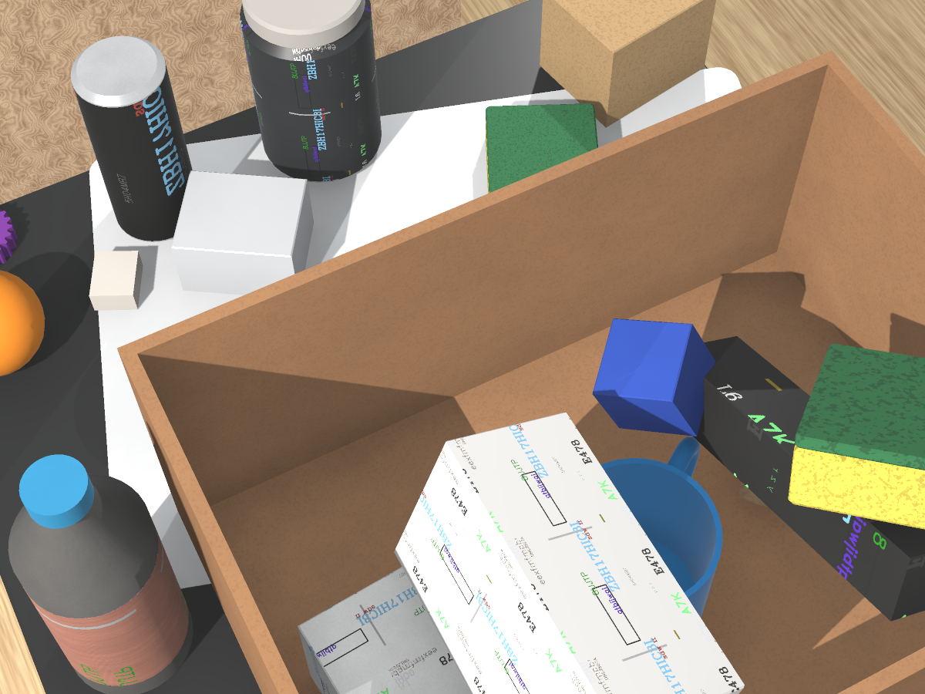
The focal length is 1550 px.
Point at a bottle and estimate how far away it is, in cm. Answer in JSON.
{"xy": [99, 577], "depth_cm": 70.1}
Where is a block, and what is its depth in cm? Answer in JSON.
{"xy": [116, 280], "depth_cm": 92.9}
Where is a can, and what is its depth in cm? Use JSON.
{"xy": [134, 133], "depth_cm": 87.3}
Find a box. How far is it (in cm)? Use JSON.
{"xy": [241, 231], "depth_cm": 91.1}
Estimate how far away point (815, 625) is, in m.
0.820
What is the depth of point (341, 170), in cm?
97.4
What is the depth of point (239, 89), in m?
1.420
